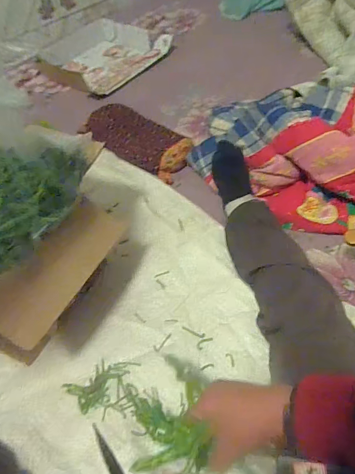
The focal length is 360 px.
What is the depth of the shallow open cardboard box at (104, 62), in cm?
119.9
